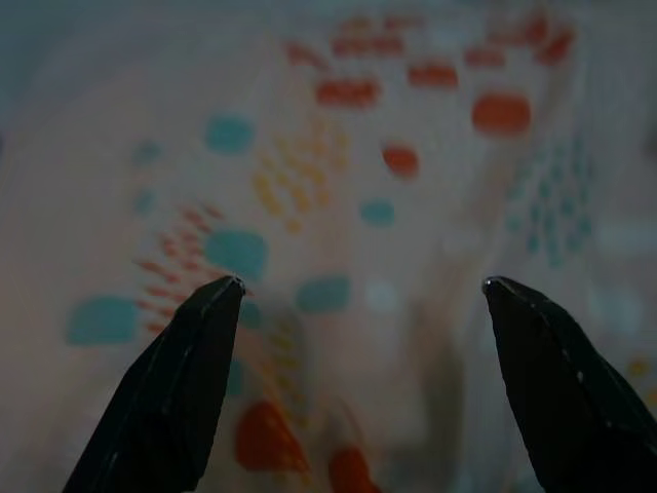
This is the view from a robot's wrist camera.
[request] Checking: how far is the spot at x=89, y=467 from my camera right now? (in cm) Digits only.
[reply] 6.5
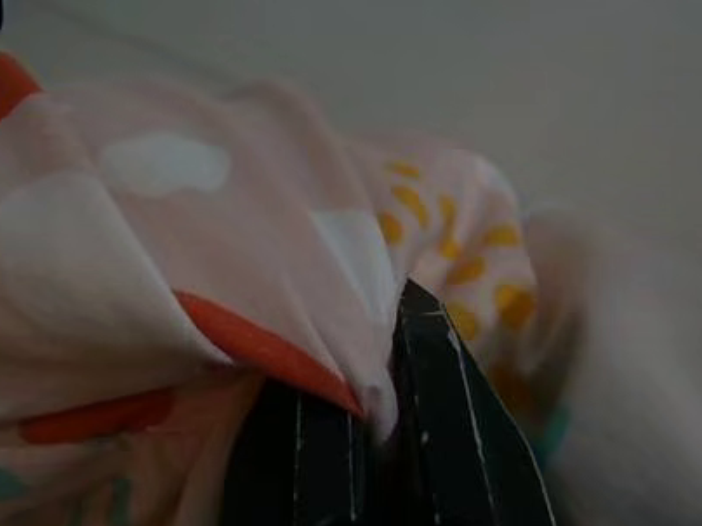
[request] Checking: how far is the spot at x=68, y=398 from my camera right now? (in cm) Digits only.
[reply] 8.7
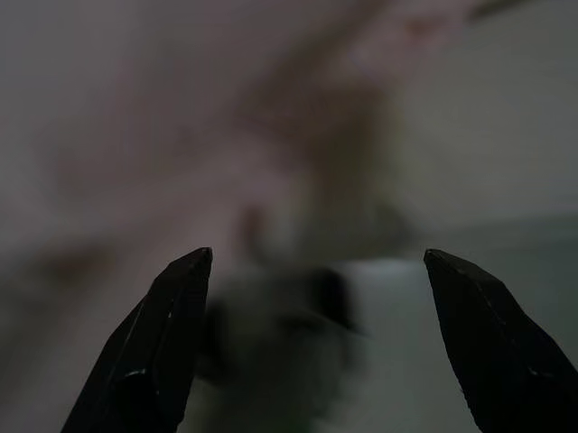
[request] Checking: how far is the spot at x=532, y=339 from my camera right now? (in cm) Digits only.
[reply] 7.0
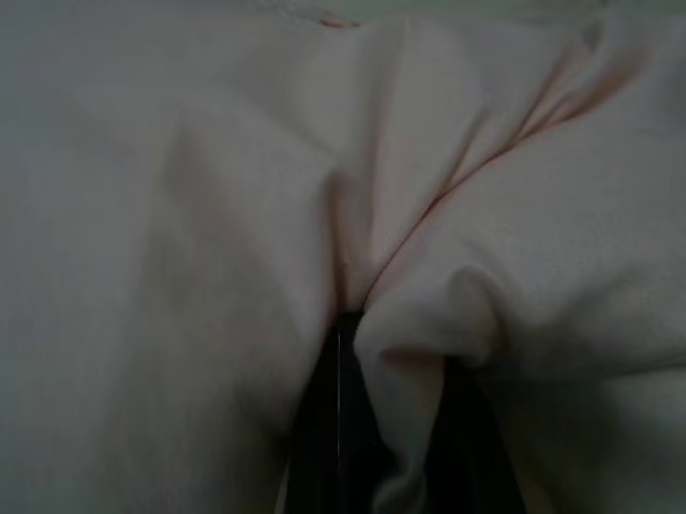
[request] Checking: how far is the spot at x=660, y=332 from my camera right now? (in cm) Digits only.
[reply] 6.0
